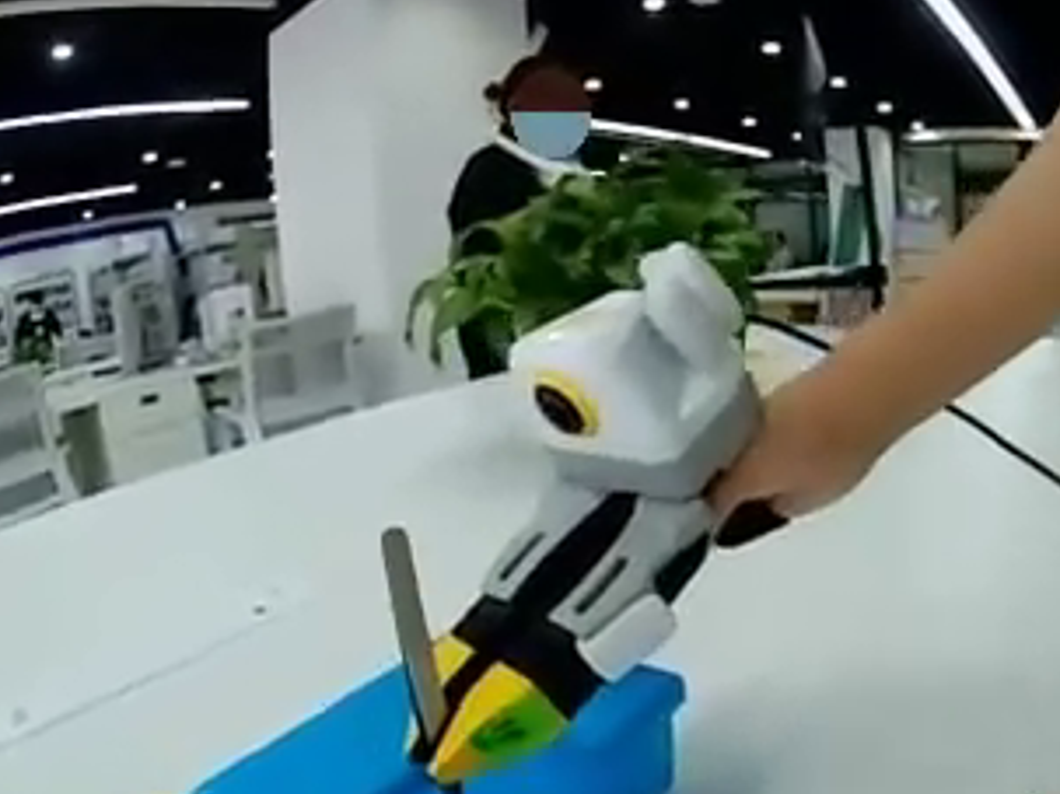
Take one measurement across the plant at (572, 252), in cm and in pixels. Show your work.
Actual size ~ 35.3 cm
Edges: (432, 276), (750, 222)
Size in the image = sqrt((750 - 432)**2 + (276 - 222)**2) = 323 px
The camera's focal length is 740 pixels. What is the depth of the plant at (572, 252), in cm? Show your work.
Depth = focal length * actual size / size in the image = 740 * 35.3 / 323 = 80.9 cm
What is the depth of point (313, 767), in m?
0.266
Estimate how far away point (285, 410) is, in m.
2.530
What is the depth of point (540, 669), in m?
0.235
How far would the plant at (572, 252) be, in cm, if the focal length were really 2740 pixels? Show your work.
Depth = focal length * actual size / size in the image = 2740 * 35.3 / 323 = 299.4 cm
